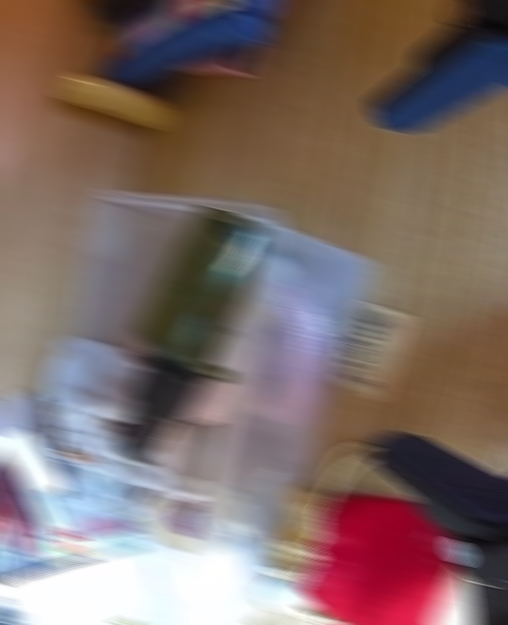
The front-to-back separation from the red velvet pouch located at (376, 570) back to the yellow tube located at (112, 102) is 12.4cm.
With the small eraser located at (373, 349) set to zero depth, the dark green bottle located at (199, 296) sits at -4.2cm.
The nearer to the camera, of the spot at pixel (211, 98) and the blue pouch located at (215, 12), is the blue pouch located at (215, 12).
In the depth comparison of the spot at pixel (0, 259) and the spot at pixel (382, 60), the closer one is the spot at pixel (382, 60).
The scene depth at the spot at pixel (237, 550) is 16.3cm.
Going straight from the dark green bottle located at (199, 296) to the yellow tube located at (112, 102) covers 24.4cm.
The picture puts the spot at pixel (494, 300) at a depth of 13.0cm.
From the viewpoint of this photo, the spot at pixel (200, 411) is 16.8cm away.
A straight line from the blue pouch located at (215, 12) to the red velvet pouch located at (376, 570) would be 30.8cm long.
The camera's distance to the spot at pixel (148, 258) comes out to 25.9cm.
